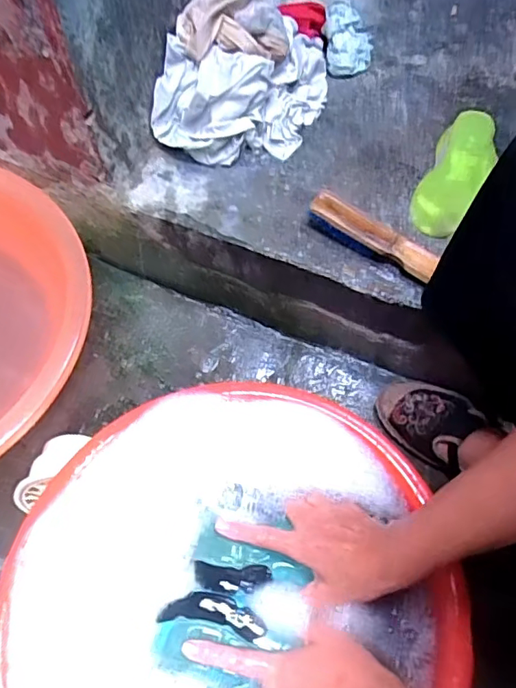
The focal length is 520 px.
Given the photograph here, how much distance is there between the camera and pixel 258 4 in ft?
2.27

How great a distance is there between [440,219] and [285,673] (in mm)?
526

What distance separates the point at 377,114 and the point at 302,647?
0.70 m

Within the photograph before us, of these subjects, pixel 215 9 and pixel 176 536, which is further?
pixel 215 9

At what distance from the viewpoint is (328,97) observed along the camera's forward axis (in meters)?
0.80

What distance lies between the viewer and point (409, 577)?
41.5cm

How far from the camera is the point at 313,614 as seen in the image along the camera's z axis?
0.45 meters

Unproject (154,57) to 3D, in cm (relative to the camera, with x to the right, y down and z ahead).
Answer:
(-13.2, -36.5, 67.3)

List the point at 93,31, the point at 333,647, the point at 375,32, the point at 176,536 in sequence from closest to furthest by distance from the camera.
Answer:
1. the point at 333,647
2. the point at 176,536
3. the point at 93,31
4. the point at 375,32

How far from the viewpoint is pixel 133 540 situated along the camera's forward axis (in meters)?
0.49

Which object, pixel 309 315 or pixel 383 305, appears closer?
pixel 383 305

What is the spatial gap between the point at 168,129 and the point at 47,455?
444mm

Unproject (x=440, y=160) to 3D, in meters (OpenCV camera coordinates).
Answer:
(0.249, -0.249, 0.704)

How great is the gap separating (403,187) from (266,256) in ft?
0.69

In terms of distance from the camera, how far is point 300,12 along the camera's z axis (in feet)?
2.73

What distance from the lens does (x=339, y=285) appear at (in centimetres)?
63.2

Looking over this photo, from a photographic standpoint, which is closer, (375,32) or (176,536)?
(176,536)

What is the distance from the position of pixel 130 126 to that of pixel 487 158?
482 millimetres

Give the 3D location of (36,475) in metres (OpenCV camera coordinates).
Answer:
(-0.238, 0.141, 0.570)

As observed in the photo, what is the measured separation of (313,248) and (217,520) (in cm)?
34.1

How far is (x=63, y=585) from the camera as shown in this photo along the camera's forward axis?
1.547 ft

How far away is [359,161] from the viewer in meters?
0.73

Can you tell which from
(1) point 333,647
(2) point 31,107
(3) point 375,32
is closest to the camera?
(1) point 333,647
